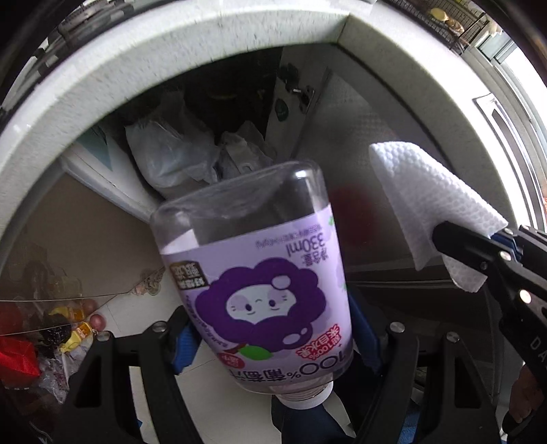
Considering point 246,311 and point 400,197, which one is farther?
point 400,197

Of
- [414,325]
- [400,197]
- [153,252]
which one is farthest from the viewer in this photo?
[153,252]

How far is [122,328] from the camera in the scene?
67.6 centimetres

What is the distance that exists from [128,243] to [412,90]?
55.5 cm

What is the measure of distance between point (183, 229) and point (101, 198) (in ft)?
0.884

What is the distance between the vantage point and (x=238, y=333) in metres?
0.072

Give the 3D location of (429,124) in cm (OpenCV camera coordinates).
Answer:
(15.3, -10.5, 14.6)

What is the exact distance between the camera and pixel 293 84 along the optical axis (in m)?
0.291

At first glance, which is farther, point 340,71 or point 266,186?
point 340,71

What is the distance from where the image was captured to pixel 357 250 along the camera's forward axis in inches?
18.23

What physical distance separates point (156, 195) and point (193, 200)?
21.96 inches

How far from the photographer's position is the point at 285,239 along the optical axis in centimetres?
6.5

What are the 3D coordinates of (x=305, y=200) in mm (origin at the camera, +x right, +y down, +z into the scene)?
(9, -9, 65)

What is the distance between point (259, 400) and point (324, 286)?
0.986m

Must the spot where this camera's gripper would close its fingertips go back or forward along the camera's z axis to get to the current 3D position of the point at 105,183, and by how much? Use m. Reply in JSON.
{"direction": "forward", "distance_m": 0.089}

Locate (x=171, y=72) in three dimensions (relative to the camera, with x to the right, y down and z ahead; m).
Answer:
(-0.085, -0.128, 0.118)

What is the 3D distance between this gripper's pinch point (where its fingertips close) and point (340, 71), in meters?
0.261

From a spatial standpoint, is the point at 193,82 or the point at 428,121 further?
the point at 193,82

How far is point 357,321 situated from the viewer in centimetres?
8.3

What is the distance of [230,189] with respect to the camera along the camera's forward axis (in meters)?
0.064

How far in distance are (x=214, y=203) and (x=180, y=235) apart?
0.017 metres

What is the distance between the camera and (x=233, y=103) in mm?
455

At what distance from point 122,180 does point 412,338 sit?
423mm

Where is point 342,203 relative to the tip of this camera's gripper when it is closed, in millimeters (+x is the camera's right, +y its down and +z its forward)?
(137, -89, 283)

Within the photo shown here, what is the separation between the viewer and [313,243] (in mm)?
67

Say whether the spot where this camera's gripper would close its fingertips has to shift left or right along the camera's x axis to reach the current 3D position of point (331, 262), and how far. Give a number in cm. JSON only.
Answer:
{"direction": "right", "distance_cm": 2.0}

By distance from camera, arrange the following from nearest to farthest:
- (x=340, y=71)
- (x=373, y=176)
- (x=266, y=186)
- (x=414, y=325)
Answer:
(x=266, y=186) < (x=340, y=71) < (x=373, y=176) < (x=414, y=325)
